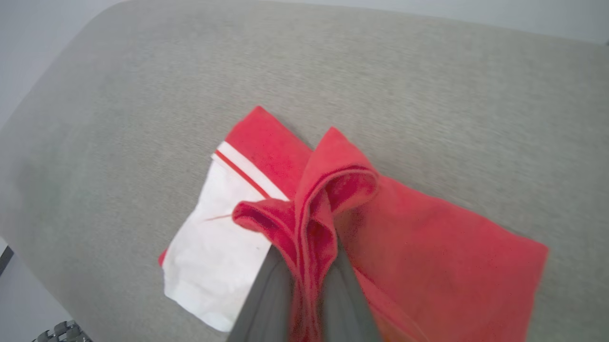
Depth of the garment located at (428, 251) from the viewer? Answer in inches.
Its depth is about 6.4 in.
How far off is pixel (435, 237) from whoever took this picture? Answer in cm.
Maybe 16.4 cm.
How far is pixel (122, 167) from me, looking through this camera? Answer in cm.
That's 26.5 cm.
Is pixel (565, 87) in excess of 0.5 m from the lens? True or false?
False
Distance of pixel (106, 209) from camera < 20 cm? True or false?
False
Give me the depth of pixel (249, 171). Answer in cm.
18.7 cm.
